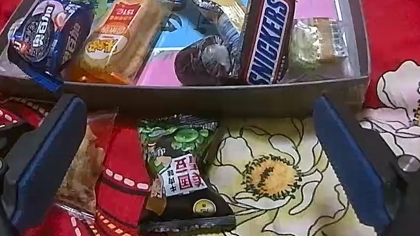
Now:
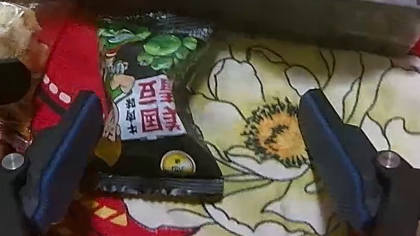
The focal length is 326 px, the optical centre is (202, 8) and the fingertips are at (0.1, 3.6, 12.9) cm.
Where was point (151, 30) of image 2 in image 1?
[177, 126]
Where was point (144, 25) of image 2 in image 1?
[171, 123]
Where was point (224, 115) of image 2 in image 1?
[228, 174]
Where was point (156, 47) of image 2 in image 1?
[182, 137]
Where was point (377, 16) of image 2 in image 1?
[323, 91]
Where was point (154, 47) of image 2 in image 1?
[181, 137]
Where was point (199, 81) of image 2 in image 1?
[211, 155]
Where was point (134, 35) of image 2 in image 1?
[165, 130]
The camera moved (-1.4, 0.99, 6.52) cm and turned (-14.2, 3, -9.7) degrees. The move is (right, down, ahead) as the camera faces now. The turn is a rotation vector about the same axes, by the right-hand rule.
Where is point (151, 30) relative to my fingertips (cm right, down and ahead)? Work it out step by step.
Same point in image 1: (177, 126)
Lens distortion: small
Corrected for the turn = (177, 126) rotated by (14.2, -3, 9.7) degrees = (150, 34)
Parallax in y = 34 - 30 = 4 px, too small to triangulate
Depth ~ 12.4 cm
Right of the camera = (x - centre x) * depth / focal length = (151 - 202) * 12.4 / 326 = -1.9 cm
Down from the camera = (y - centre y) * depth / focal length = (30 - 8) * 12.4 / 326 = 0.8 cm
From the fingertips = (right, down, depth) - fingertips = (-1.9, 0.8, 12.4) - (0.1, 3.6, 12.9) = (-2.0, -2.8, -0.5) cm
Between the fingers? no
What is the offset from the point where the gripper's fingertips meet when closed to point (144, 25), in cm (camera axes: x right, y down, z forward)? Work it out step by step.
Same point in image 1: (171, 123)
Lens distortion: small
Corrected for the turn = (171, 123) rotated by (14.2, -3, 9.7) degrees = (144, 31)
Parallax in y = 31 - 25 = 6 px, too small to triangulate
Depth ~ 12.8 cm
Right of the camera = (x - centre x) * depth / focal length = (144 - 202) * 12.8 / 326 = -2.3 cm
Down from the camera = (y - centre y) * depth / focal length = (25 - 8) * 12.8 / 326 = 0.7 cm
From the fingertips = (right, down, depth) - fingertips = (-2.3, 0.7, 12.8) - (0.1, 3.6, 12.9) = (-2.4, -2.9, -0.1) cm
Between the fingers? no
